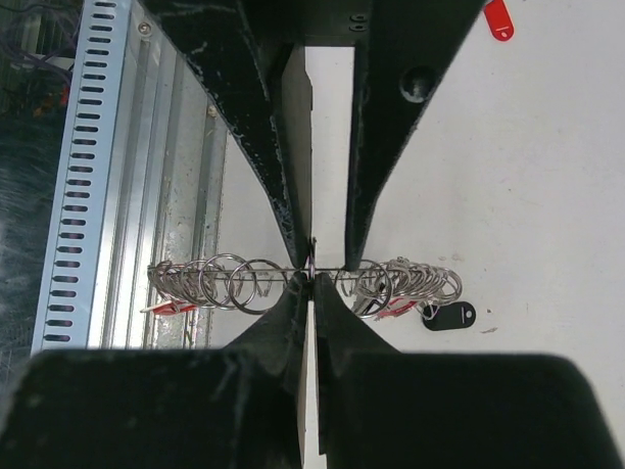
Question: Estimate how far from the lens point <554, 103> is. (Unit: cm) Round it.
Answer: around 37 centimeters

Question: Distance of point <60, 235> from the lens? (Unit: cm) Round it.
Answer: around 31 centimeters

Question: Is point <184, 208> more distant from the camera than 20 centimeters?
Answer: yes

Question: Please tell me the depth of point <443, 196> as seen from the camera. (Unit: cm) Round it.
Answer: around 35 centimeters

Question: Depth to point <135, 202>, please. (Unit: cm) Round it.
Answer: around 32 centimeters

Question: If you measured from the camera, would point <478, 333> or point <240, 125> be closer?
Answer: point <240, 125>

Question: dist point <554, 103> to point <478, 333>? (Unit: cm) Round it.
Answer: around 23 centimeters

